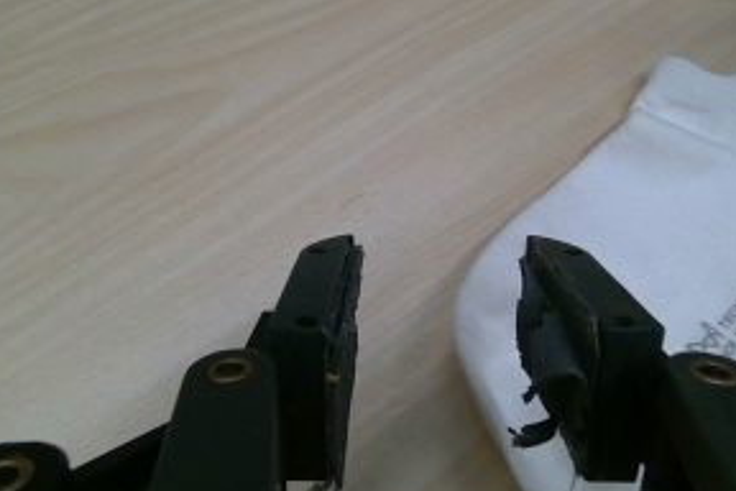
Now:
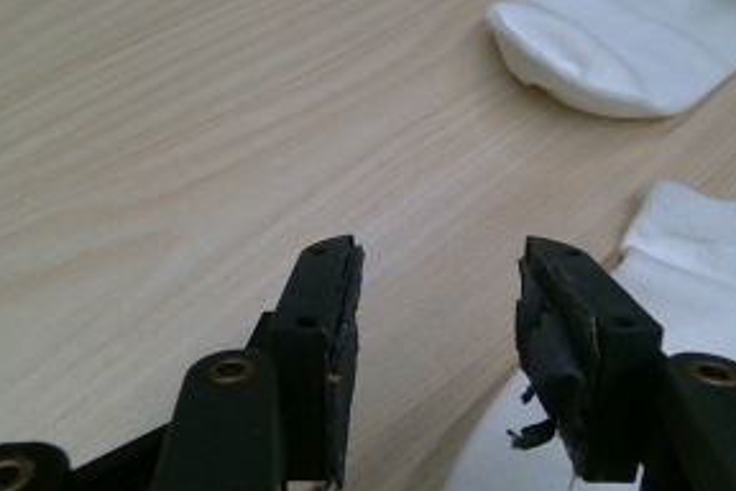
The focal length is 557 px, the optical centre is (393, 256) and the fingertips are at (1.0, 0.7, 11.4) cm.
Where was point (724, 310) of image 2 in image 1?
[721, 164]
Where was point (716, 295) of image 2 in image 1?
[715, 152]
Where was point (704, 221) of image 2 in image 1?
[706, 92]
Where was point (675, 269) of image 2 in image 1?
[677, 128]
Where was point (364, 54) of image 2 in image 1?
out of view
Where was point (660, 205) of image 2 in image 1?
[665, 78]
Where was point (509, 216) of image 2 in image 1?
[524, 89]
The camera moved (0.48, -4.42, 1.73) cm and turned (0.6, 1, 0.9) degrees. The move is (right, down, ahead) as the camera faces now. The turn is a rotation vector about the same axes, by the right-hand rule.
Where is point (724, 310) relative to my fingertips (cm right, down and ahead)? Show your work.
Same point in image 1: (721, 164)
Lens distortion: small
With the camera's turn undone = (721, 164) rotated by (-0.6, -1, -0.9) degrees = (706, 166)
Parallax in y = 166 - 310 = -144 px
Pixels from centre = 166 - 256 = -90 px
Depth = (focal length × move down - pixels from centre × move ahead) / parallax = (557 × (-4.42) - (-90) × 1.73) / (-144) = (-2461.94 - (-155.7)) / (-144) = -2306.24 / (-144) = 16.0 cm
Right of the camera = (x - centre x) × depth / focal length = (724 - 393) × 16.0 / 557 = 9.5 cm
Down from the camera = (y - centre y) × depth / focal length = (310 - 256) × 16.0 / 557 = 1.6 cm
From the fingertips = (right, down, depth) - fingertips = (9.5, 1.6, 16.0) - (1.0, 0.7, 11.4) = (8.5, 0.9, 4.6) cm
Between the fingers? no
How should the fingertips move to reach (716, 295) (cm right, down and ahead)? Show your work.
Same point in image 1: (715, 152)
Lens distortion: small
With the camera's turn undone = (715, 152) rotated by (-0.6, -1, -0.9) degrees = (700, 154)
Parallax in y = 154 - 295 = -141 px
Pixels from centre = 154 - 256 = -102 px
Depth = (focal length × move down - pixels from centre × move ahead) / parallax = (557 × (-4.42) - (-102) × 1.73) / (-141) = (-2461.94 - (-176.46)) / (-141) = -2285.48 / (-141) = 16.2 cm
Right of the camera = (x - centre x) × depth / focal length = (716 - 393) × 16.2 / 557 = 9.4 cm
Down from the camera = (y - centre y) × depth / focal length = (295 - 256) × 16.2 / 557 = 1.1 cm
From the fingertips = (right, down, depth) - fingertips = (9.4, 1.1, 16.2) - (1.0, 0.7, 11.4) = (8.4, 0.4, 4.8) cm
Between the fingers? no
